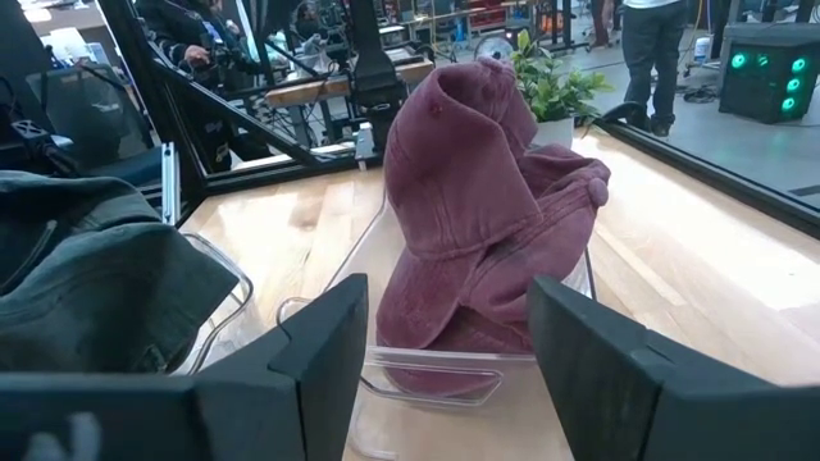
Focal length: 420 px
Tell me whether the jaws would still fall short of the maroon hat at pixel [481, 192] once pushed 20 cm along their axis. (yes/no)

No.

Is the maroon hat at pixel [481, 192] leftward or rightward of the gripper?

Right for the maroon hat at pixel [481, 192].

